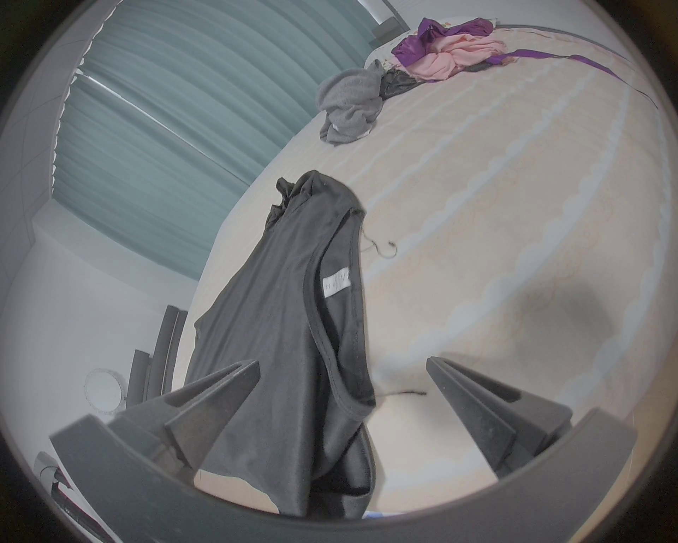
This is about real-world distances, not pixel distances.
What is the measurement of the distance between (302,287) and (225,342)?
8.06 inches

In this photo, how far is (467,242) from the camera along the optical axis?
0.114 metres

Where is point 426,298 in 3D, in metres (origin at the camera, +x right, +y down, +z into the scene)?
(0.061, 0.018, 0.119)

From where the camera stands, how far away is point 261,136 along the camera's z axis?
1176 millimetres

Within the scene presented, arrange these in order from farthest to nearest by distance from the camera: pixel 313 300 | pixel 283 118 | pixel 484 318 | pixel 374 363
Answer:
1. pixel 283 118
2. pixel 313 300
3. pixel 374 363
4. pixel 484 318

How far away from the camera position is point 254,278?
0.311 meters

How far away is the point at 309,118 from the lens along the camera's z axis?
3.770ft

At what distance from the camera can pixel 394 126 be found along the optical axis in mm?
248

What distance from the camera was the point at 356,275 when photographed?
0.537ft

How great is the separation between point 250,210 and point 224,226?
25.11 inches

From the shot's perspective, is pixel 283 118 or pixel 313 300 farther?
pixel 283 118

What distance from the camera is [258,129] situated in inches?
44.42

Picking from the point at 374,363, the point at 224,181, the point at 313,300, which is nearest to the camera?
the point at 374,363

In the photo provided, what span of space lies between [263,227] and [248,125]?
1317 mm

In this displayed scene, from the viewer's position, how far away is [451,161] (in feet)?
0.490

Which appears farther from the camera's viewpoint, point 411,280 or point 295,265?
point 295,265

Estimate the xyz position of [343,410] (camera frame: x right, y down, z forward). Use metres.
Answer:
(0.004, 0.101, 0.115)

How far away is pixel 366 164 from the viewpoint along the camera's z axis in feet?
0.806

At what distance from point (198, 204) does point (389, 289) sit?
2.012 meters

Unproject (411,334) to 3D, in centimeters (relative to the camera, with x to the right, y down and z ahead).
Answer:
(5.0, 4.3, 11.5)

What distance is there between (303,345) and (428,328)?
0.112 metres

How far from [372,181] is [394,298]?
0.159 meters

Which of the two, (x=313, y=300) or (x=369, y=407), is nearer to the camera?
(x=369, y=407)
